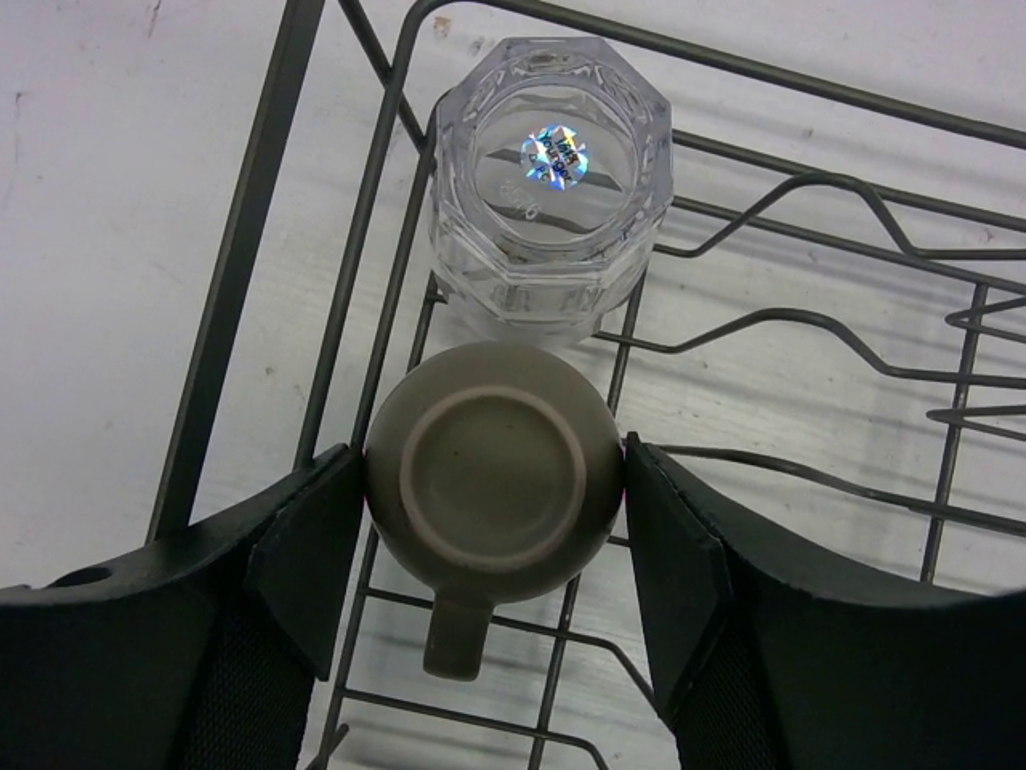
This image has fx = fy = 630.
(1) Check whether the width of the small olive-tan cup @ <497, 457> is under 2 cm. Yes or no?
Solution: No.
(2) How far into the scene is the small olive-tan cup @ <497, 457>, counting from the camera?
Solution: About 0.132 m from the camera.
